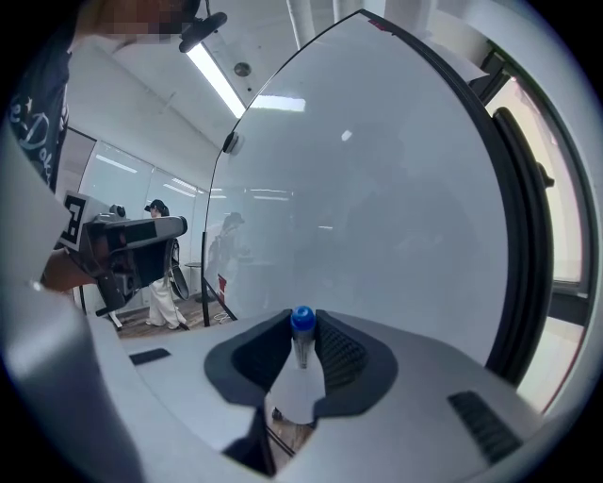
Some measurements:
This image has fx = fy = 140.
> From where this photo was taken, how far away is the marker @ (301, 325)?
9.1 centimetres
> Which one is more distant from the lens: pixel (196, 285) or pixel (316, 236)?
Pixel (196, 285)
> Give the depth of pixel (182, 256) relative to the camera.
244.9 centimetres
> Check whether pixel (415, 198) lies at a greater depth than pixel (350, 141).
No
